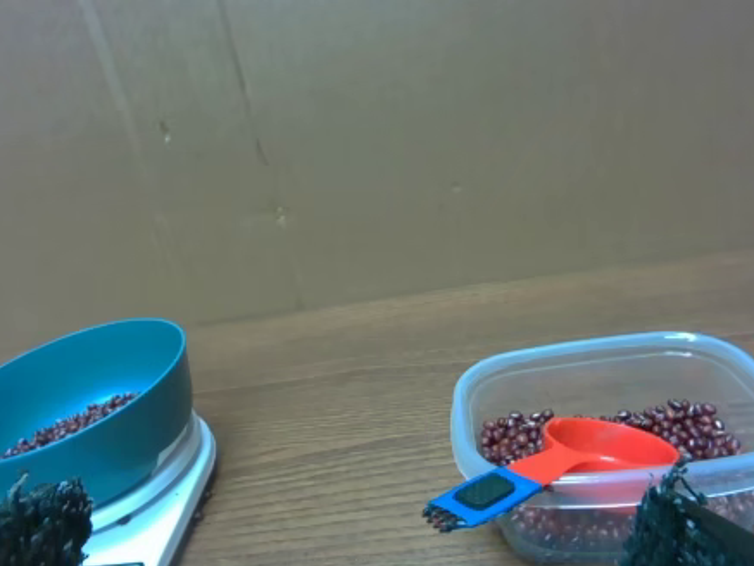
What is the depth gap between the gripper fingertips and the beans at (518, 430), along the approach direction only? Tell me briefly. 20 centimeters from the fingertips.
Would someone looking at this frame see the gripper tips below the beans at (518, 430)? Yes.
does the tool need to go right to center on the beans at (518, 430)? Yes.
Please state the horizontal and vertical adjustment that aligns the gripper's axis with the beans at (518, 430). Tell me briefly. You'd move 9 centimeters to the right and 13 centimeters down.
